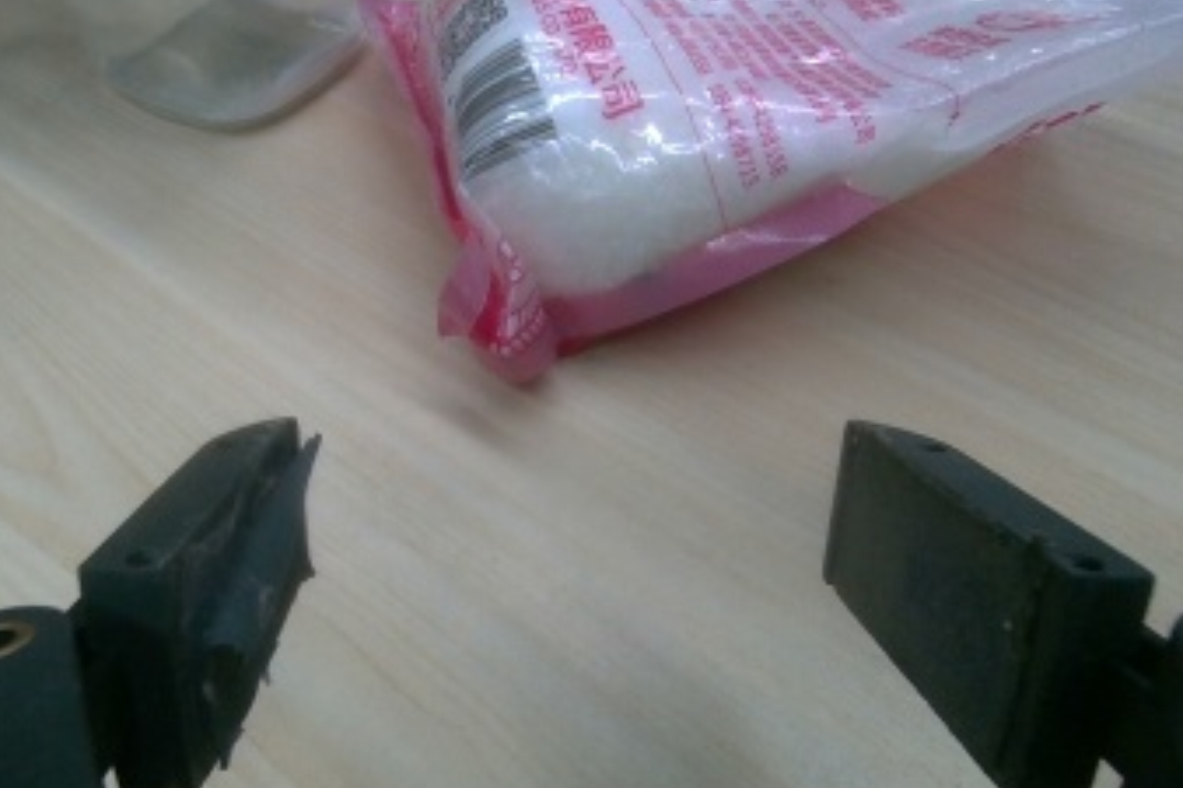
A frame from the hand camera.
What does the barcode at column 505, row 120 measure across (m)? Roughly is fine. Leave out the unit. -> 0.02
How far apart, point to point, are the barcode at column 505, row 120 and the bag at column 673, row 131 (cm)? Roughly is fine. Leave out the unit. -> 3
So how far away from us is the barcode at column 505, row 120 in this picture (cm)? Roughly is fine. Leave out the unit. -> 15
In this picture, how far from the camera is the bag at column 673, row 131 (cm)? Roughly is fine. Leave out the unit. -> 14
